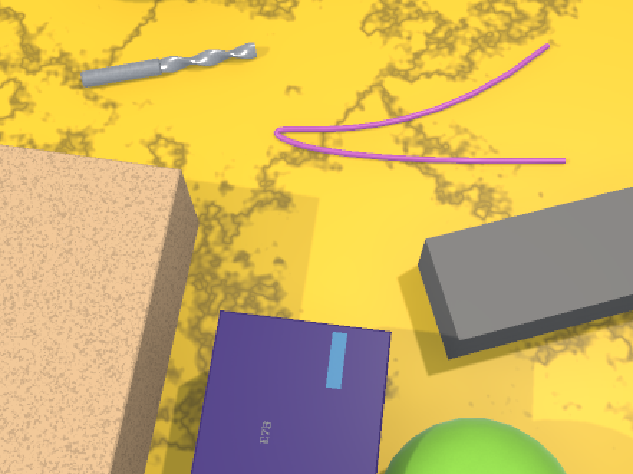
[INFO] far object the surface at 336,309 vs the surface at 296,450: The surface at 336,309.
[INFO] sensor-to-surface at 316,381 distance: 35 cm.
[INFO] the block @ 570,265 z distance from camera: 40 cm.
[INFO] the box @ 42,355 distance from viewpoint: 36 cm.
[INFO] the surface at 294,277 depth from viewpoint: 44 cm.
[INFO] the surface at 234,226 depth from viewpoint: 45 cm.
